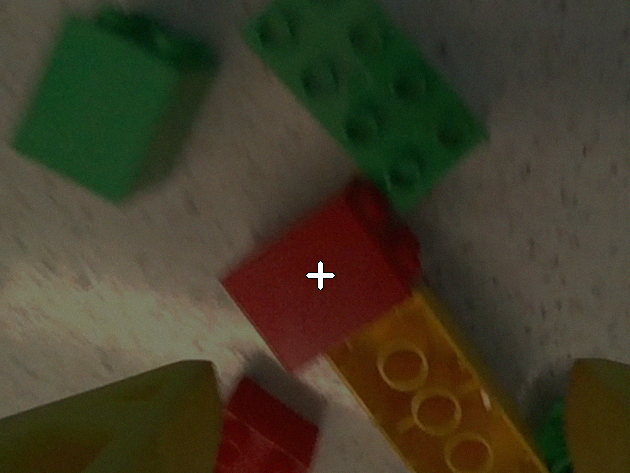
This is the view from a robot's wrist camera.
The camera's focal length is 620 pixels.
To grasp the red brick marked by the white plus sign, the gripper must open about 3.1 cm.
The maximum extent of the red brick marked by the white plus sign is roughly 4.6 cm.
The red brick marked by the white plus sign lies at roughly 15.2 cm from the camera.
